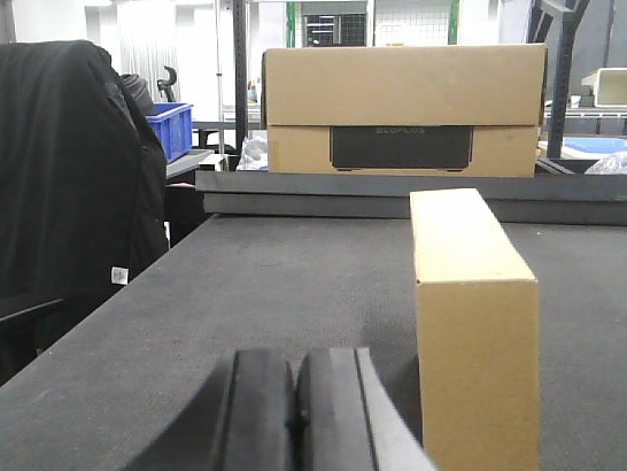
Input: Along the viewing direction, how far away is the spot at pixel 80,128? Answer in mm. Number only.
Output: 1023
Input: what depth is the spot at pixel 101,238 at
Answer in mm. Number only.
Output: 1022
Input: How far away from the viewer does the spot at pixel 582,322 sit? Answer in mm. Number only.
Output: 584
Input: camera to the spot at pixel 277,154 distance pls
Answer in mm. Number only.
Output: 983
